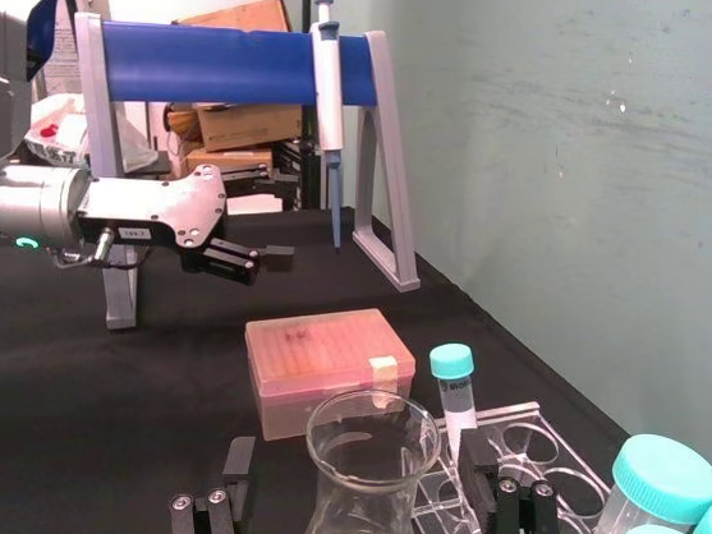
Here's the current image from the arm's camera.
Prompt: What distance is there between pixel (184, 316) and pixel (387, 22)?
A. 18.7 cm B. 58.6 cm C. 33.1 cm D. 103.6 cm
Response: D. 103.6 cm

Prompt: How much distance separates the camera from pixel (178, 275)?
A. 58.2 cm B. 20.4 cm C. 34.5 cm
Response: A. 58.2 cm

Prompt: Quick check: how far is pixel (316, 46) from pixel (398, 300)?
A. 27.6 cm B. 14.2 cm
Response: A. 27.6 cm

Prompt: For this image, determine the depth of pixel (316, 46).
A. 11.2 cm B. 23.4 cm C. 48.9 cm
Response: C. 48.9 cm

